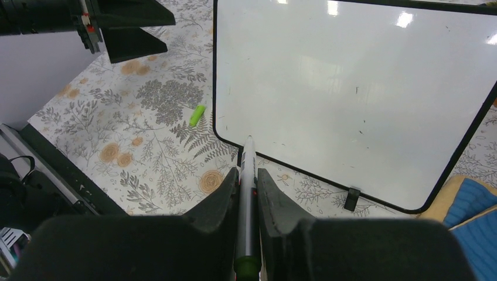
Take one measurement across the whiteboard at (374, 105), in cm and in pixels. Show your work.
True size ≈ 29.3 cm
Endpoints: (214, 91), (475, 115)
Size in the image = √((475 − 214)² + (115 − 91)²) = 262 px
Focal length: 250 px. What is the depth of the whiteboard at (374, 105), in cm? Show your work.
Distance from the camera = focal length × true size / size in the image = 250 × 29.3 / 262 = 28.0 cm
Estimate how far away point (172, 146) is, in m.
0.440
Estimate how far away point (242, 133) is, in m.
0.371
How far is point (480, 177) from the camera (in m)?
0.319
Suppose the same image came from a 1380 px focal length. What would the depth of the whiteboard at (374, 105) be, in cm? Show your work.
Distance from the camera = focal length × true size / size in the image = 1380 × 29.3 / 262 = 154.3 cm
